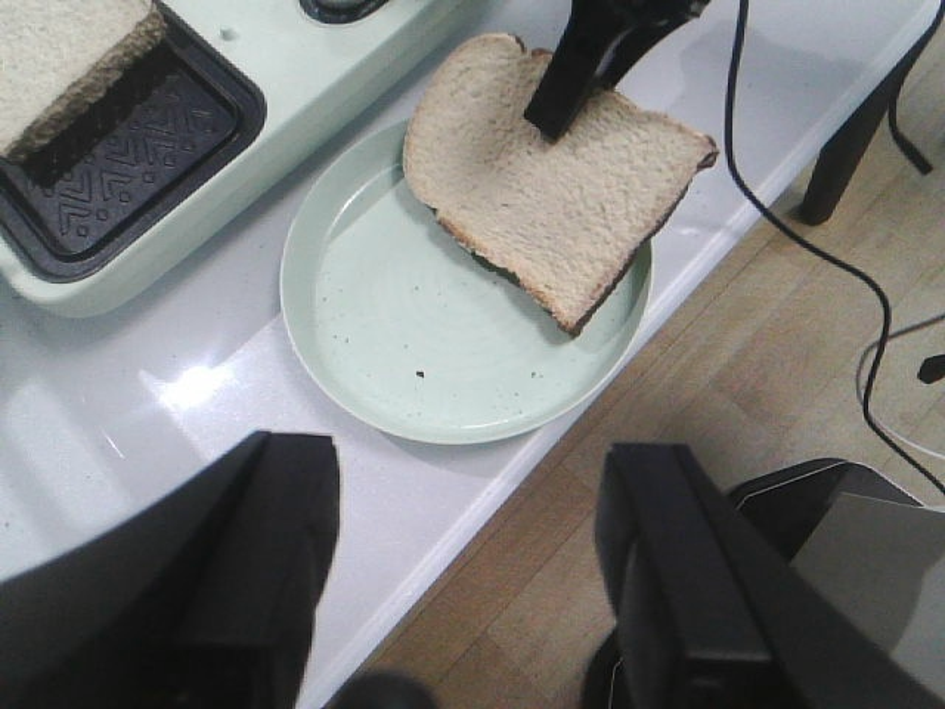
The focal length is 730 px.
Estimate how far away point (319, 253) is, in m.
0.383
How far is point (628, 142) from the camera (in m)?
0.335
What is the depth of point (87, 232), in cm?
34.6
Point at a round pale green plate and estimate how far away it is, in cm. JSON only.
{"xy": [421, 340], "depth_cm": 36.2}
